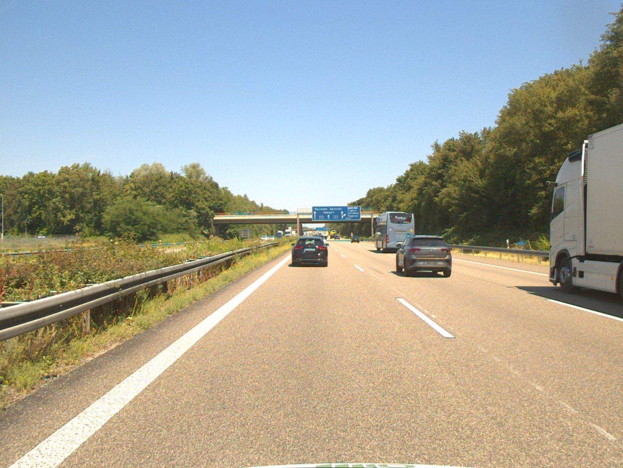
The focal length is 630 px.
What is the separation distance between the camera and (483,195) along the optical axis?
219ft

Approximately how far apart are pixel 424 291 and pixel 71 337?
11320 millimetres

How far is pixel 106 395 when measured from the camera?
603cm

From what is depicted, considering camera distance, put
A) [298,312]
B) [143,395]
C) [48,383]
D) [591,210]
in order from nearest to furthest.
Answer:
[143,395], [48,383], [298,312], [591,210]

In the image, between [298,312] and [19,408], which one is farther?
[298,312]

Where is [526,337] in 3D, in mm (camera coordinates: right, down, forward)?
(3336, 1532, 9672)

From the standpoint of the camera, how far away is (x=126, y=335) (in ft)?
30.7

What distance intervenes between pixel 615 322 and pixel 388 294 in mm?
6252

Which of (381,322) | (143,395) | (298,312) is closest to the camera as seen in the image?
(143,395)

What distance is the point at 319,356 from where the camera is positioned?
792cm

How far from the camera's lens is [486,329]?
34.4ft

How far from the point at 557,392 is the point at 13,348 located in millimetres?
5690

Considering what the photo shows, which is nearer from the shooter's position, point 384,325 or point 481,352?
point 481,352

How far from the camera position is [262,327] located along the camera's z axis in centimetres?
1055

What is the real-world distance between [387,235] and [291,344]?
45505 mm

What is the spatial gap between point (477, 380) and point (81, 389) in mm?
4089

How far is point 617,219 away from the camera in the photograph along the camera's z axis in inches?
565

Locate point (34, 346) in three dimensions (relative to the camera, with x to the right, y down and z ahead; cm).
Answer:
(-319, 123, 735)

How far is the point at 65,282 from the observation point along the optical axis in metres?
9.73

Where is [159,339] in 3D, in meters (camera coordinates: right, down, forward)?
(-2.22, 1.47, 9.28)

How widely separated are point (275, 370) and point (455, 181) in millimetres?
71903

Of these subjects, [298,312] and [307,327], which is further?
[298,312]

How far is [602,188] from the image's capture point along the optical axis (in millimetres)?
15373
